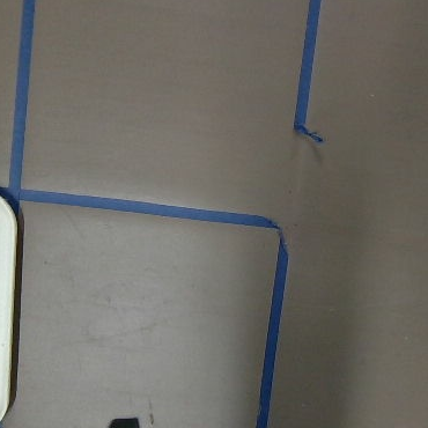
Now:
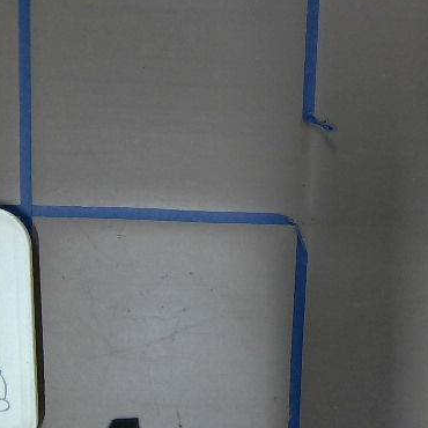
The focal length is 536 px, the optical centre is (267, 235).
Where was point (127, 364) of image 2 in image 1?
[104, 353]
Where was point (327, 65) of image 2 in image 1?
[321, 79]
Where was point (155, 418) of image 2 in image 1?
[127, 407]
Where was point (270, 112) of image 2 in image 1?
[263, 119]
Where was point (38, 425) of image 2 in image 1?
[8, 407]
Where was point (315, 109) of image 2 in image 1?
[306, 120]
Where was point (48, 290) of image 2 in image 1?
[29, 274]
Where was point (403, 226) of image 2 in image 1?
[379, 237]
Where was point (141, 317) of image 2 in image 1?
[121, 307]
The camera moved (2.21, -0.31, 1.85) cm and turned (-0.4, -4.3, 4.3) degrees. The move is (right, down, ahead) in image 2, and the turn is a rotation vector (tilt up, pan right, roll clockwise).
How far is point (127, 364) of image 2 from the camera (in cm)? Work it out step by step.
In image 1: (104, 353)
Lens distortion: small
Without the rotation = (104, 353) rotated by (0.4, 4.3, -4.3) degrees = (156, 357)
Disparity in x = 156 - 127 = 29 px
Pixels from centre = 156 - 267 = -111 px
Depth = (focal length * move right - pixels from centre * move ahead) / disparity = (536 * 2.21 - (-111) * 1.85) / 29 = (1184.56 - (-205.35)) / 29 = 1389.91 / 29 = 47.9 cm
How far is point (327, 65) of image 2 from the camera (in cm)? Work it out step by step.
In image 1: (321, 79)
Lens distortion: small
Without the rotation = (321, 79) rotated by (0.4, 4.3, -4.3) degrees = (350, 68)
Disparity in x = 350 - 327 = 23 px
Pixels from centre = 350 - 267 = 83 px
Depth = (focal length * move right - pixels from centre * move ahead) / disparity = (536 * 2.21 - 83 * 1.85) / 23 = (1184.56 - 153.55) / 23 = 1031.01 / 23 = 44.8 cm
